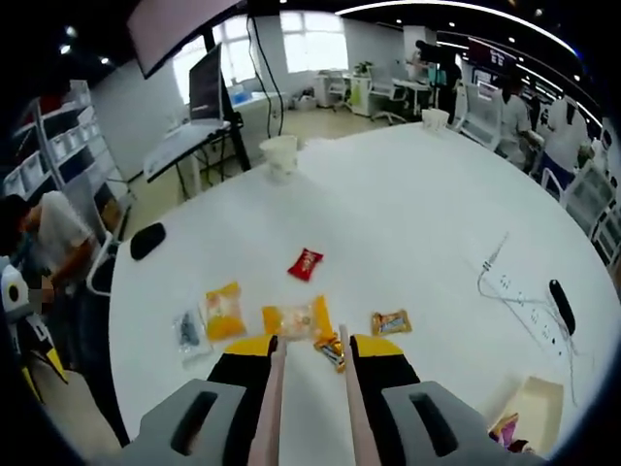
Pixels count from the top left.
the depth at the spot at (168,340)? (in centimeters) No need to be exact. Maybe 20 cm.
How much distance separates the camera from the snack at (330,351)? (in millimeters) About 186 mm.
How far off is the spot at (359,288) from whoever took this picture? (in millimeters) Close to 237 mm.
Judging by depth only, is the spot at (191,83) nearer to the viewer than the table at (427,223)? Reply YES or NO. NO
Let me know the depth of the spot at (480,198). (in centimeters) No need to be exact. Around 33 cm.
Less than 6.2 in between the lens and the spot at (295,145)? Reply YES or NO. NO
